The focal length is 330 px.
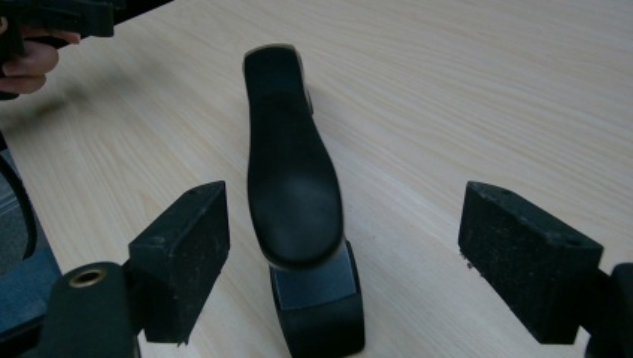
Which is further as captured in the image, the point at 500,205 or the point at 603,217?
the point at 603,217

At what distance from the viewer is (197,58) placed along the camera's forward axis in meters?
0.361

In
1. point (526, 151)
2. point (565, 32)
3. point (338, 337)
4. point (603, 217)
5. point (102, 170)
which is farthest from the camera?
point (565, 32)

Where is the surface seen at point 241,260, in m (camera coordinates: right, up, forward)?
(-0.047, -0.051, 0.206)

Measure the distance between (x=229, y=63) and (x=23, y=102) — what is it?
21.8cm

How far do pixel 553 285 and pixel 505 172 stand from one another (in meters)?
0.187

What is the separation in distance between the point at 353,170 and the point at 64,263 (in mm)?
208

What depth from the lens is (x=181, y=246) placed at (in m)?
0.068

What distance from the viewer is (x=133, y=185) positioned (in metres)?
0.253

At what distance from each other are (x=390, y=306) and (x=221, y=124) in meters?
0.205

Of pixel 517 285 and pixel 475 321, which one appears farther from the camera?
pixel 475 321

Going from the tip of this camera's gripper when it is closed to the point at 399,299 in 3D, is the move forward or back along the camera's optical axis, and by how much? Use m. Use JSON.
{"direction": "forward", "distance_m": 0.070}

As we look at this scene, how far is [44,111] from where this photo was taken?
324mm

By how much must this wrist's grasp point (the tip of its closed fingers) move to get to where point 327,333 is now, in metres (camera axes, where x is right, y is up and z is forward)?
(-0.003, -0.065, 0.043)

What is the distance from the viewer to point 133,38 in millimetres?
405

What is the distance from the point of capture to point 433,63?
0.317 metres

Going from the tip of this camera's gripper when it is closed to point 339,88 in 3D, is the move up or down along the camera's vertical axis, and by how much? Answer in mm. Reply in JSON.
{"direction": "up", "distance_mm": 94}

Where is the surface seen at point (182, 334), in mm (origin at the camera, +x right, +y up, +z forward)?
(-28, -33, 69)

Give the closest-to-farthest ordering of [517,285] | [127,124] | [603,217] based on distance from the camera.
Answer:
1. [517,285]
2. [603,217]
3. [127,124]

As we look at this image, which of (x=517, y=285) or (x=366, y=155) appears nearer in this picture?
(x=517, y=285)

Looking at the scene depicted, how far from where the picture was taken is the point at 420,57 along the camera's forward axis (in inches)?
12.84

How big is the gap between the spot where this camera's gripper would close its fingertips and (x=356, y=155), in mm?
144

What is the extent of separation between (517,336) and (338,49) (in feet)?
0.973

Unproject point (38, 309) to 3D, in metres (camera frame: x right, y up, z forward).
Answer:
(-0.211, -0.099, 0.246)

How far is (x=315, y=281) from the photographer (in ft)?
0.512

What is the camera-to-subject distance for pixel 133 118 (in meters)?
0.306

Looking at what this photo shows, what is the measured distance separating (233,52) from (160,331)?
34.7 cm
